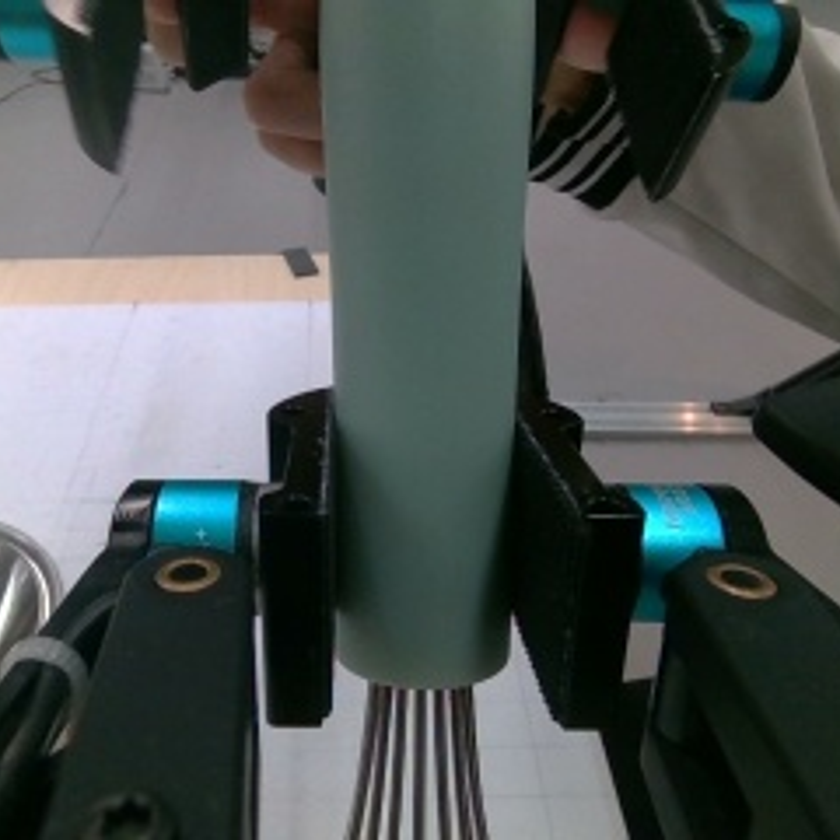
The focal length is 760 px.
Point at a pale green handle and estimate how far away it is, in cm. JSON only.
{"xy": [428, 61], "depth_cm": 8.1}
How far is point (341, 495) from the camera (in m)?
0.099
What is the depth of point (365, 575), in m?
0.098
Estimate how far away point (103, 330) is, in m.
0.525
